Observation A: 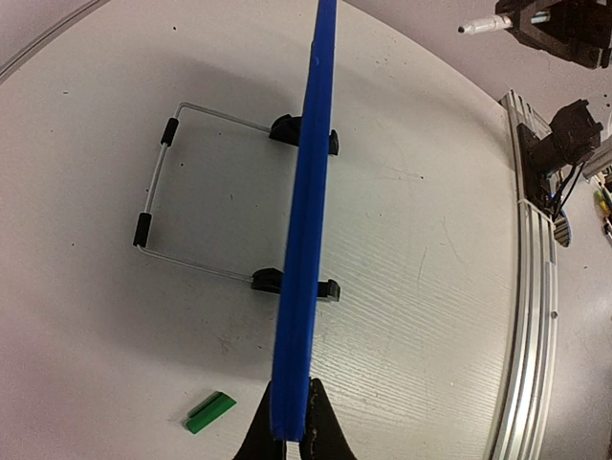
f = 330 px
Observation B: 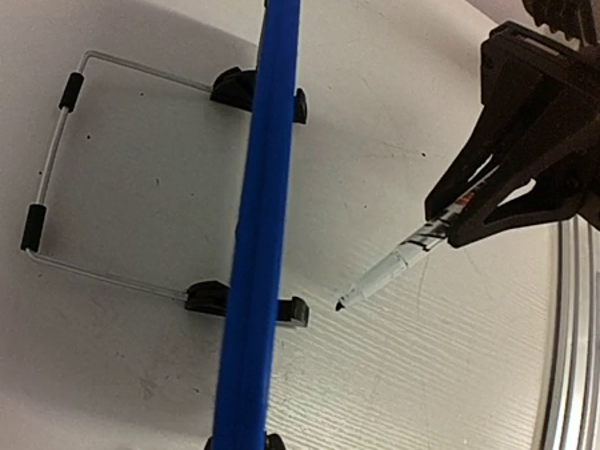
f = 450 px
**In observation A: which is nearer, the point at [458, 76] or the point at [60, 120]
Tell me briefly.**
The point at [60, 120].

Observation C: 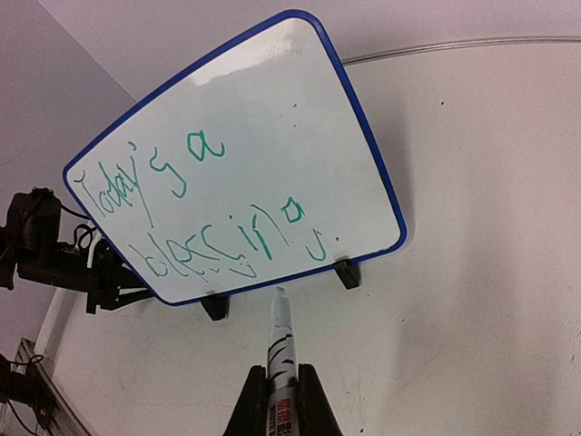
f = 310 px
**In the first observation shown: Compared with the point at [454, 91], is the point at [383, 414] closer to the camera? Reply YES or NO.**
YES

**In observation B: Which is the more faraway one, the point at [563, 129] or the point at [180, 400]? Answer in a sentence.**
The point at [180, 400] is further.

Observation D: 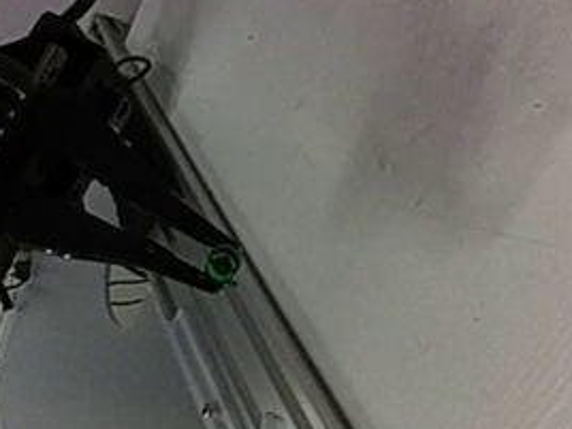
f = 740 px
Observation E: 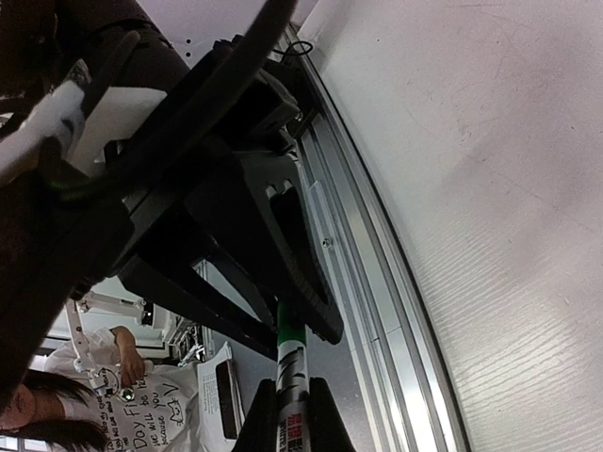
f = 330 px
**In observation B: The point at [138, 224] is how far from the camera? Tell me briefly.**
26.6 cm, roughly.

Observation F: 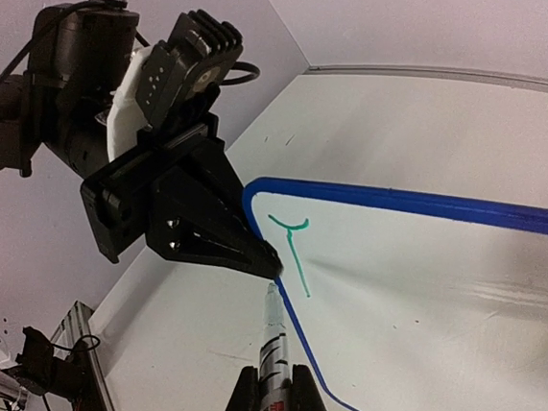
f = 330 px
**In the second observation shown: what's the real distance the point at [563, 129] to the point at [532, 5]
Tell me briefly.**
4.9 cm

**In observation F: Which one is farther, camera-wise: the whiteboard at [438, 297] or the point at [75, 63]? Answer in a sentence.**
The point at [75, 63] is the farther one.

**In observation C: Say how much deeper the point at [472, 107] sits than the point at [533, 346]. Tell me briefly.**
by 14.4 cm

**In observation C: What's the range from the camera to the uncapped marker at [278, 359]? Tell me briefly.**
Somewhere near 9.5 cm.

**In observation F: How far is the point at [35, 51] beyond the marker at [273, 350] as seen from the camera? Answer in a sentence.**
It's 6.2 cm farther away.

